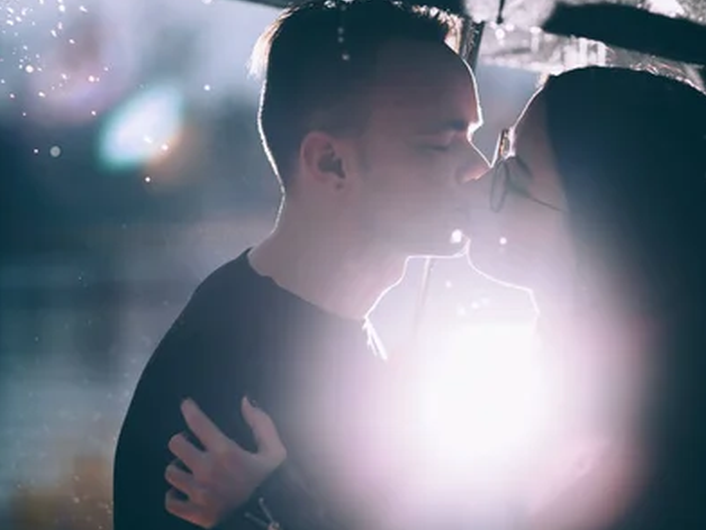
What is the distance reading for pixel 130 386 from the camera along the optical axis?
690 inches

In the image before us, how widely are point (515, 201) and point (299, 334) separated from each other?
0.67 metres

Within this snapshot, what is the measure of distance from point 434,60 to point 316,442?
1.08 m

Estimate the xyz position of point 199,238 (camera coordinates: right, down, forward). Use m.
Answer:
(-7.09, -1.20, 50.28)

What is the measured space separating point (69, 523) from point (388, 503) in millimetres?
7935

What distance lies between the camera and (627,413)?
8.25 feet

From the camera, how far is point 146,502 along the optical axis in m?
2.58

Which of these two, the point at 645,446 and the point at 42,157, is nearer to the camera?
the point at 645,446

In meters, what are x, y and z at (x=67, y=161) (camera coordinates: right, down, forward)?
(-12.89, -4.68, 49.11)

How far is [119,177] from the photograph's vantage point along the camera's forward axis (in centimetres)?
5294

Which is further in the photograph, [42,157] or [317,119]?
[42,157]

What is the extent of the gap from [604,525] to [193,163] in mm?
54990

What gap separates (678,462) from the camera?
250 cm

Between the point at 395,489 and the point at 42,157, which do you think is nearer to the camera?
the point at 395,489

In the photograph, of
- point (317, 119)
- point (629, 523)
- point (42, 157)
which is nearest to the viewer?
point (629, 523)

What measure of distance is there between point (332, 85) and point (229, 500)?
1137 mm

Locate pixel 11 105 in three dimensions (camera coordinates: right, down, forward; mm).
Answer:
(-14919, -6968, 47438)

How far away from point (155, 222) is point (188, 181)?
4190 mm

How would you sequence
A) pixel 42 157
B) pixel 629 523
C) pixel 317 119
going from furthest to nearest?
pixel 42 157 > pixel 317 119 > pixel 629 523

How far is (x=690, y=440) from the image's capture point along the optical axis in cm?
251

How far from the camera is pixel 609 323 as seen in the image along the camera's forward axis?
102 inches

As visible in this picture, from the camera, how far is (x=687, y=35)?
100 inches

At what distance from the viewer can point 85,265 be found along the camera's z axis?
46.2 metres
